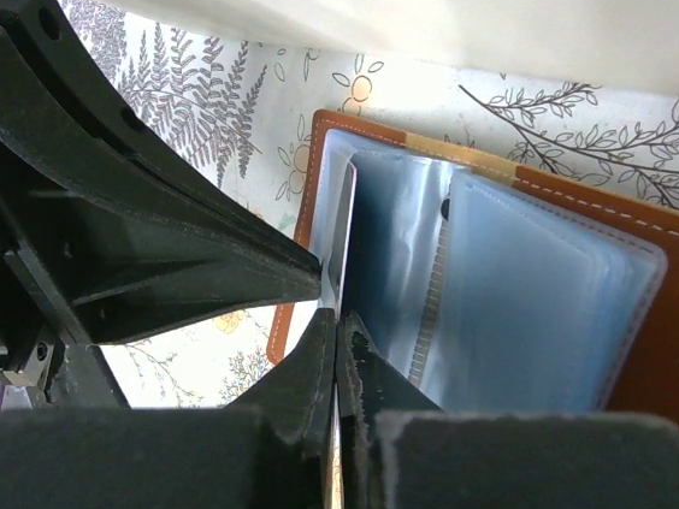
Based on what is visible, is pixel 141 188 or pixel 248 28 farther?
pixel 248 28

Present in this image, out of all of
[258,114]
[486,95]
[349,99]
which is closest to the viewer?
[486,95]

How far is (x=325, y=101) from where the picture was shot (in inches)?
7.78

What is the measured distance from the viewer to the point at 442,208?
0.470ft

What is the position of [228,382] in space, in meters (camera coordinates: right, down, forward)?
(-0.052, 0.060, 0.243)

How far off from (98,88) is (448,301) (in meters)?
0.115

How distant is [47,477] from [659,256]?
115 millimetres

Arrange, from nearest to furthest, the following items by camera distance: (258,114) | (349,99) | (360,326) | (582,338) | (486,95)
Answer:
(582,338) < (360,326) < (486,95) < (349,99) < (258,114)

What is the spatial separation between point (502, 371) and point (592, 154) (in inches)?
2.33

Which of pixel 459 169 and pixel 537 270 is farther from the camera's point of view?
pixel 459 169

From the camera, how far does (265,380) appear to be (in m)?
0.091

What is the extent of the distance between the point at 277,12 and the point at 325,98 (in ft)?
0.169

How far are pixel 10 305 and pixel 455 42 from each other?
145mm

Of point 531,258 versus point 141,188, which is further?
point 141,188

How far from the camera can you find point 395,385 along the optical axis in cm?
8.9

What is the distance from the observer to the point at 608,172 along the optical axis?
0.129 meters

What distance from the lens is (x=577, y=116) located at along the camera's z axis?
13.4 cm

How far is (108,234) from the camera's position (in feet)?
0.511

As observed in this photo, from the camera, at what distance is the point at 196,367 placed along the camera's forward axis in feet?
0.859

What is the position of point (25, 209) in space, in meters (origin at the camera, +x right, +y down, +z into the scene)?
(-0.082, -0.012, 0.136)

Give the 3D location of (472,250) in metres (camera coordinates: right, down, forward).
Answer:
(0.034, -0.001, 0.132)

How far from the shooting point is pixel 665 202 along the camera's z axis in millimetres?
120

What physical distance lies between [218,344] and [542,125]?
17.4 cm
